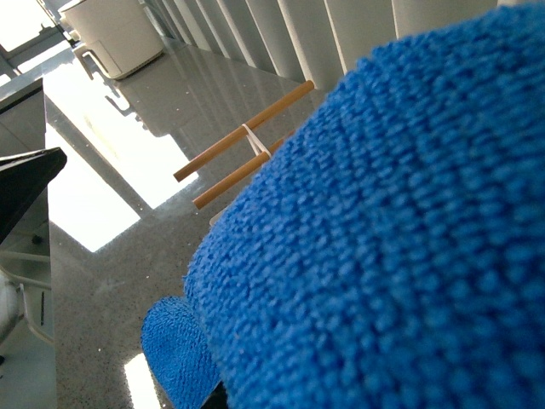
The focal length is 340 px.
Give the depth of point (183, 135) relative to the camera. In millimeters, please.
Estimated at 818 millimeters.
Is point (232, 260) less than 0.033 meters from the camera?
no
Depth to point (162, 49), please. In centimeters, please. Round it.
I'd say 134 centimeters.
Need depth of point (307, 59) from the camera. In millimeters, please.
It's about 677 millimeters away.
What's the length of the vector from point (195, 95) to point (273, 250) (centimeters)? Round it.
Somewhere around 99 centimeters.
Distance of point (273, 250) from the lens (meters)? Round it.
Point (273, 250) sits about 0.06 meters away.
